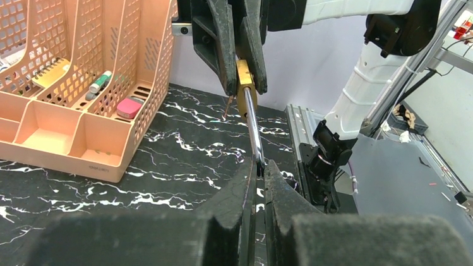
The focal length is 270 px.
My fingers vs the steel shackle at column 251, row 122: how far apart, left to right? 4mm to the left
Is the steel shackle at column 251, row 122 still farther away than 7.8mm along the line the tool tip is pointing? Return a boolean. true
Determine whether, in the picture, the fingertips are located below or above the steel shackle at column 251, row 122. below
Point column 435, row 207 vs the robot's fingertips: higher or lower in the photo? lower
